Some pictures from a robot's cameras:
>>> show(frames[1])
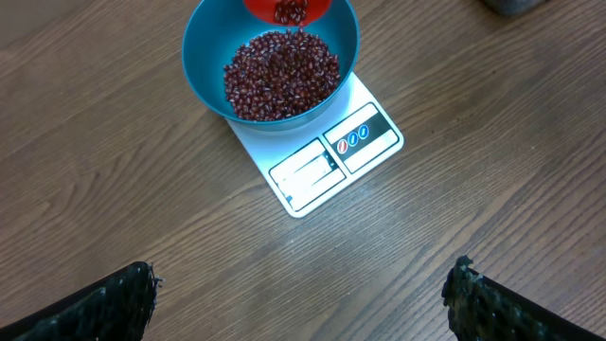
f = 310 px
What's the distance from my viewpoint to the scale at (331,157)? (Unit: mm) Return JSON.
{"estimate_mm": 341}
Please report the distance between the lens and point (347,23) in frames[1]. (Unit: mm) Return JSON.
{"estimate_mm": 299}
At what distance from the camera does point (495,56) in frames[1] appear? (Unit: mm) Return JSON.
{"estimate_mm": 371}
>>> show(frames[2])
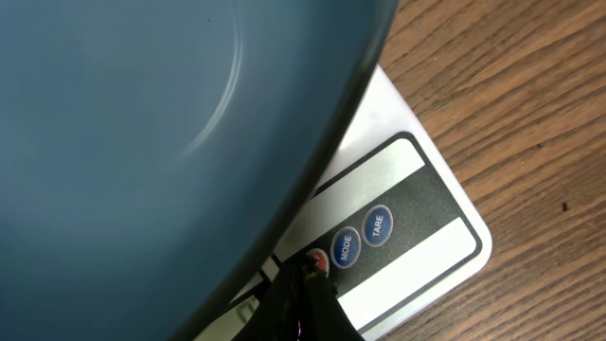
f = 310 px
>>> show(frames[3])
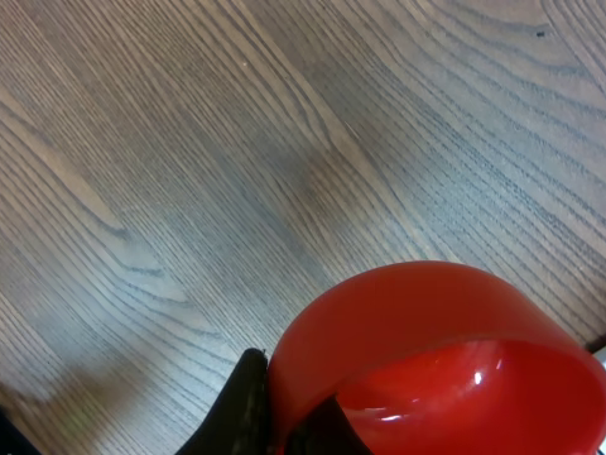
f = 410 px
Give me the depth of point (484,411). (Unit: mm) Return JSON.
{"estimate_mm": 121}
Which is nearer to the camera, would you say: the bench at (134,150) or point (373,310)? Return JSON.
{"estimate": "point (373,310)"}
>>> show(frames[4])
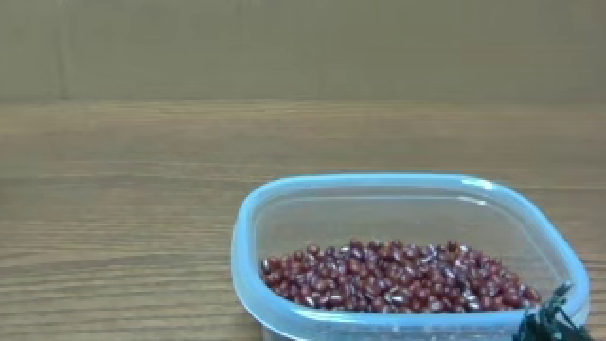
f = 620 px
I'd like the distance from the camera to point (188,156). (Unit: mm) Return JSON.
{"estimate_mm": 518}
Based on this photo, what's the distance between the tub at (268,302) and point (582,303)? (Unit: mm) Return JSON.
{"estimate_mm": 133}
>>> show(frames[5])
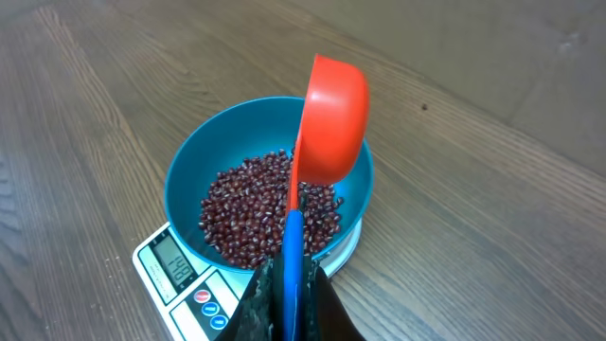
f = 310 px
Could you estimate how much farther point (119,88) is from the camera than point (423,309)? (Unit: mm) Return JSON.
{"estimate_mm": 225}
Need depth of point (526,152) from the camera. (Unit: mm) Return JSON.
{"estimate_mm": 361}
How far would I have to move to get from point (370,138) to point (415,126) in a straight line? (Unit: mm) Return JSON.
{"estimate_mm": 62}
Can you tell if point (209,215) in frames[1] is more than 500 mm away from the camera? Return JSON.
{"estimate": false}
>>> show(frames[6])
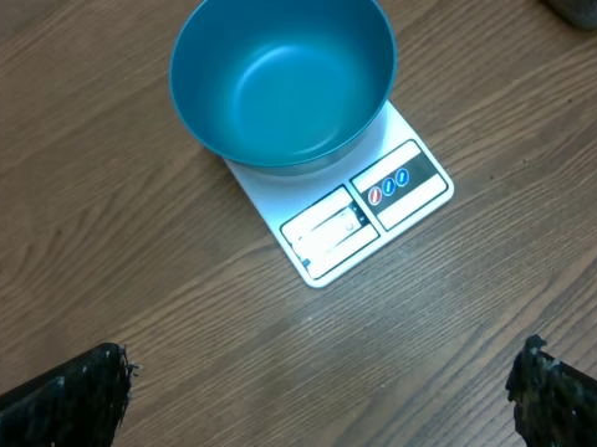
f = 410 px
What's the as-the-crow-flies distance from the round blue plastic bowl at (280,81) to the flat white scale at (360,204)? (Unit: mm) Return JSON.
{"estimate_mm": 131}
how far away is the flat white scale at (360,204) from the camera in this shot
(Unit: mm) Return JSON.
{"estimate_mm": 346}
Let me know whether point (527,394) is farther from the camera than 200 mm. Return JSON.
{"estimate": false}
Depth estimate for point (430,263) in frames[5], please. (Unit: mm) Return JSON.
{"estimate_mm": 296}
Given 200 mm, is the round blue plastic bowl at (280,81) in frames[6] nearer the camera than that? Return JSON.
{"estimate": false}
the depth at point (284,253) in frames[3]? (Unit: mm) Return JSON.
{"estimate_mm": 280}
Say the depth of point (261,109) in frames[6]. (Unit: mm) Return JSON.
{"estimate_mm": 358}
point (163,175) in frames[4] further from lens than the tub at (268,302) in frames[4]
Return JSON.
{"estimate": true}
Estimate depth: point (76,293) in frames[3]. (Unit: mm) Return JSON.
{"estimate_mm": 305}
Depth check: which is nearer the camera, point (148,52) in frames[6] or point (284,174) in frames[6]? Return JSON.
{"estimate": "point (284,174) in frames[6]"}
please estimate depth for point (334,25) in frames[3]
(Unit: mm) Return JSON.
{"estimate_mm": 248}
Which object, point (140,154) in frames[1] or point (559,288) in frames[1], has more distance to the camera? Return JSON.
{"estimate": "point (140,154) in frames[1]"}
